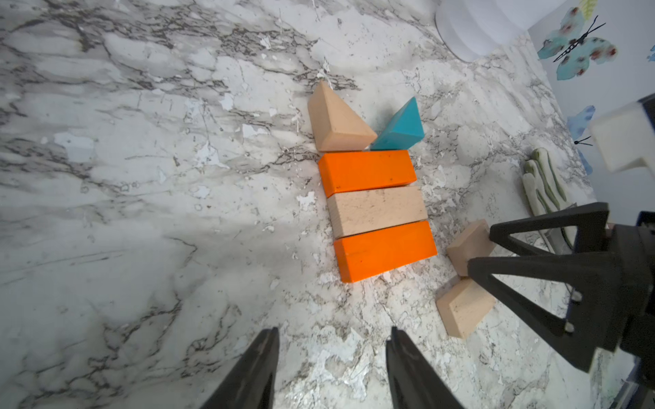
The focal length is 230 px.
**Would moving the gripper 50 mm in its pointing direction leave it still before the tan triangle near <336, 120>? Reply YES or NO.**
YES

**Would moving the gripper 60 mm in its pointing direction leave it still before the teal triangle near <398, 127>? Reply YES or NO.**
YES

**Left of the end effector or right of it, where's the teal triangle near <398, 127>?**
Right

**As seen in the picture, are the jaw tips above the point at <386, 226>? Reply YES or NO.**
NO

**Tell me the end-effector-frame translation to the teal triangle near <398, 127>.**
58 mm to the right; 57 mm up; 135 mm forward

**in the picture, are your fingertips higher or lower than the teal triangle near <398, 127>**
Lower

